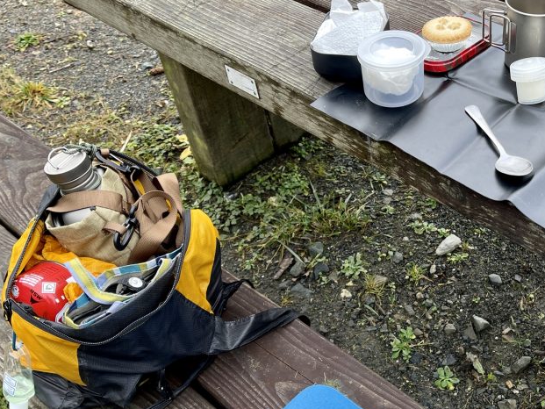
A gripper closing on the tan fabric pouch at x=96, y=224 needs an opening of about 107 mm.
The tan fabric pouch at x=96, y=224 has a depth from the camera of 1168 mm.
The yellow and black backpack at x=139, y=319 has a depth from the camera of 1105 mm.
